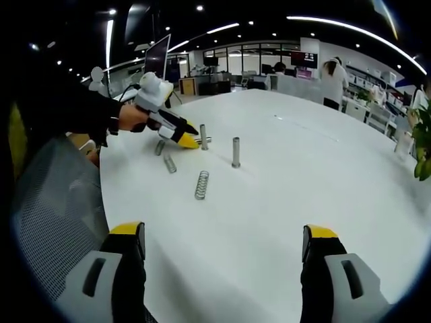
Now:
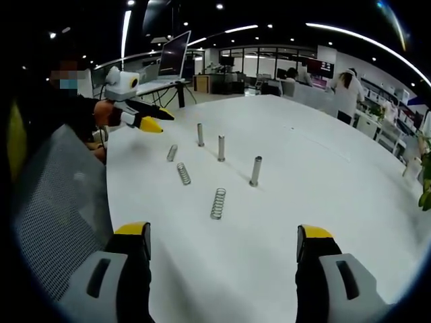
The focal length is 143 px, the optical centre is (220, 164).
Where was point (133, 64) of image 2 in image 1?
[119, 74]
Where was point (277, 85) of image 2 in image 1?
[262, 81]
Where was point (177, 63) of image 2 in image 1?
[160, 68]
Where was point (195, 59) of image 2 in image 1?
[180, 63]
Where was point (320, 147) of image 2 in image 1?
[304, 129]
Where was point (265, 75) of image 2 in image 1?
[250, 72]
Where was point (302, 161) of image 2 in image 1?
[284, 142]
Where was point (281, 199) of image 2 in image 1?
[265, 177]
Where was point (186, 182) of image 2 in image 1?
[172, 170]
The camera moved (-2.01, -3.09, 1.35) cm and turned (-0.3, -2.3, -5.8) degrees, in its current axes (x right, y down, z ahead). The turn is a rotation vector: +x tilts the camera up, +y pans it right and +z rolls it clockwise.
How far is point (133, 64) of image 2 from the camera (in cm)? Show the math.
Same point in image 1: (119, 74)
Lens distortion: too large to triangulate
Depth by eye ≈ 406.8 cm
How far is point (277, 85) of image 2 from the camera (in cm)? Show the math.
Same point in image 1: (262, 81)
Lens distortion: too large to triangulate
Depth by eye ≈ 377.5 cm
